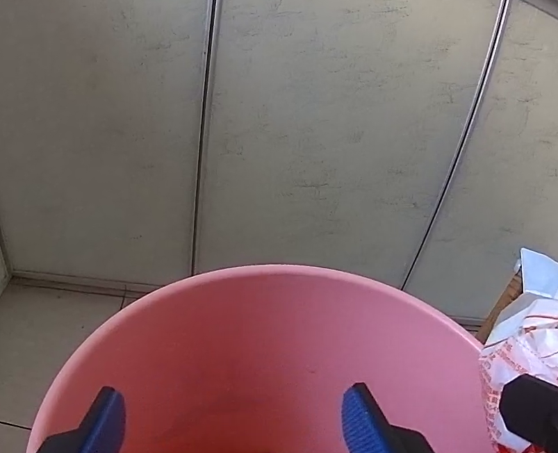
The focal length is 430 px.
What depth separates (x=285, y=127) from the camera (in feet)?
2.02

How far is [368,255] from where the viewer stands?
29.87 inches

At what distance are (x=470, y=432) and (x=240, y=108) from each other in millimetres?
512

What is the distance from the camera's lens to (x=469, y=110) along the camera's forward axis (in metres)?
0.60

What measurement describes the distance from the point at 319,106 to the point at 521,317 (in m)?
0.43

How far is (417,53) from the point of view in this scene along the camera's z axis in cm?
55.4

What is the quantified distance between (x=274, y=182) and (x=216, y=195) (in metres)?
0.10

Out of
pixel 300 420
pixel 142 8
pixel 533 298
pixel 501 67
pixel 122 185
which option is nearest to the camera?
pixel 533 298

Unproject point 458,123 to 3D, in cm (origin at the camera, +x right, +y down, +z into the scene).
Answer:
(27.9, -16.6, 61.5)

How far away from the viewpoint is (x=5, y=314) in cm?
69.3

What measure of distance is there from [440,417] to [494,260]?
65.5cm

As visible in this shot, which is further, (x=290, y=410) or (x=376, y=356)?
(x=290, y=410)

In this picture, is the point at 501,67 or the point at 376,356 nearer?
the point at 376,356

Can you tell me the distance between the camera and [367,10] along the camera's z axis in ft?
1.70

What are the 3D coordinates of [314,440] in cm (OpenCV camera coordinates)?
(2.9, 15.9, 29.3)

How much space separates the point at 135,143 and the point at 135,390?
488 millimetres

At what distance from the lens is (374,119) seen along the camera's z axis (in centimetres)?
61.2

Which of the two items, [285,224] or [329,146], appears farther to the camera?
[285,224]

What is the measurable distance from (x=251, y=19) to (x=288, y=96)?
0.12m

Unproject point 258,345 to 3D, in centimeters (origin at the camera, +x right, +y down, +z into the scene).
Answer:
(-1.2, 7.1, 24.8)

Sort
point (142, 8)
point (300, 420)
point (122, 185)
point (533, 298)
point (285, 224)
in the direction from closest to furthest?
point (533, 298), point (300, 420), point (142, 8), point (122, 185), point (285, 224)

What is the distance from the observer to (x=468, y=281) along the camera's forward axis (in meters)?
0.80

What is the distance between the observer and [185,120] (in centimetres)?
60.1
